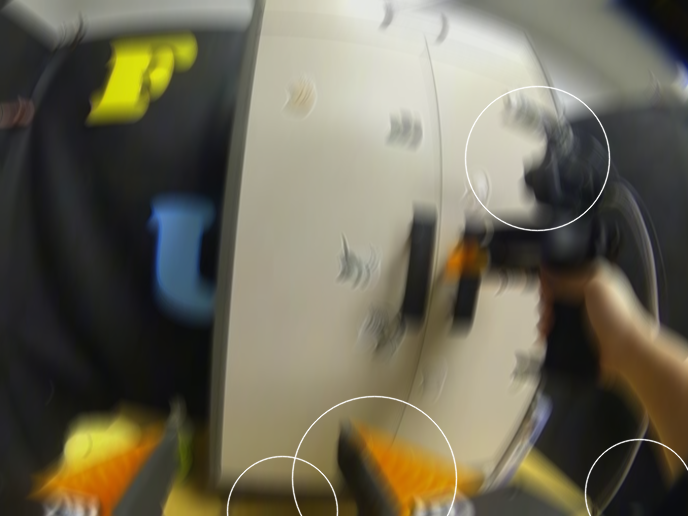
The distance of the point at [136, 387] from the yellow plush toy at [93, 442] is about 323 mm.
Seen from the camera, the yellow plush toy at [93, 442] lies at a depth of 394 mm.
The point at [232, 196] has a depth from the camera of 373 mm.
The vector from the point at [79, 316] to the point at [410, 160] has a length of 874 mm.
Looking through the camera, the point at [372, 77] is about 401 mm away.
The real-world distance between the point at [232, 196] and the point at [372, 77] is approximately 275 mm.
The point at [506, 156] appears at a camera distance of 440 mm.
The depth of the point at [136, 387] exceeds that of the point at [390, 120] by 294 mm.
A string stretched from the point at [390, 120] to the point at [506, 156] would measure 191 mm.
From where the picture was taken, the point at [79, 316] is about 653 mm away.
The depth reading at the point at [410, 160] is 412 mm.
